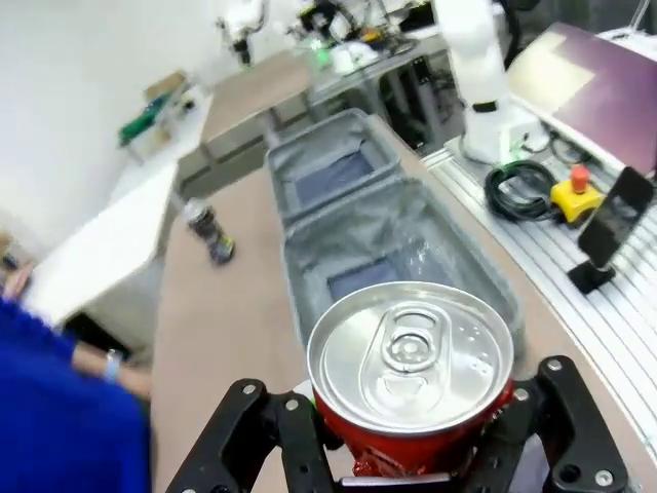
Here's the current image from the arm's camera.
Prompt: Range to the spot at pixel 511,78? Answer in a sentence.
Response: Measured from the camera, the spot at pixel 511,78 is 886 mm away.

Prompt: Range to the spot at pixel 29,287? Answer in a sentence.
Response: Measured from the camera, the spot at pixel 29,287 is 1230 mm away.

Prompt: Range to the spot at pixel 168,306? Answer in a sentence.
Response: Measured from the camera, the spot at pixel 168,306 is 693 mm away.

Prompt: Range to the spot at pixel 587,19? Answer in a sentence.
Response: Measured from the camera, the spot at pixel 587,19 is 1977 mm away.

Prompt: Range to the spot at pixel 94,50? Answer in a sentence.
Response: Measured from the camera, the spot at pixel 94,50 is 2458 mm away.

